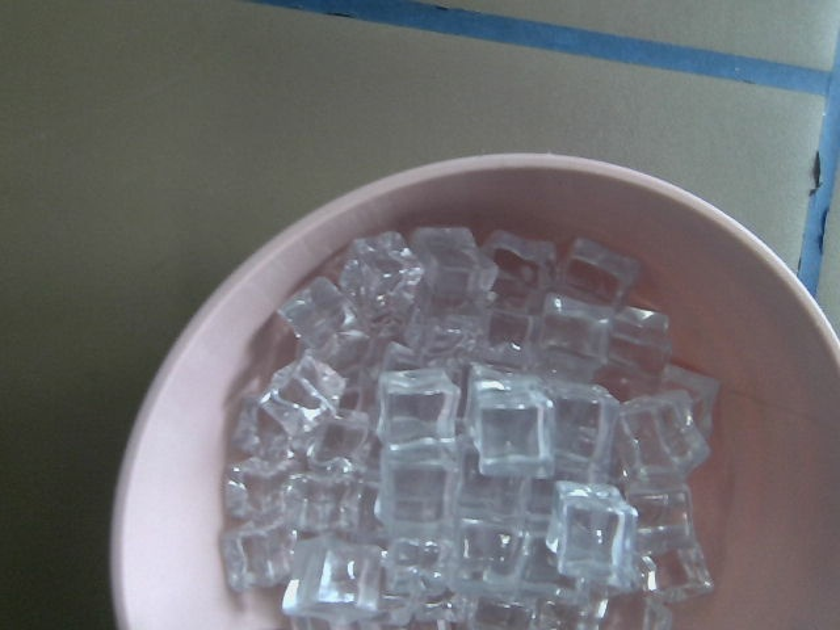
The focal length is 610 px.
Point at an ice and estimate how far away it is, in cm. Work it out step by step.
Pixel: (591, 537)
Edge pixels: (589, 580), (597, 485)
Size in the image = sqrt((597 - 589)^2 + (580 - 485)^2) = 95 px
Physical size ≈ 2.9 cm
Distance = focal length * physical size / size in the image = 610 * 2.9 / 95 = 18.6 cm
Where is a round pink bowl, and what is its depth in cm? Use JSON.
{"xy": [748, 327], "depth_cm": 18.2}
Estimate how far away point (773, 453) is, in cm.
19.5
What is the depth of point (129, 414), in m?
0.241
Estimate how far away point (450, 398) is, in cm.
19.7
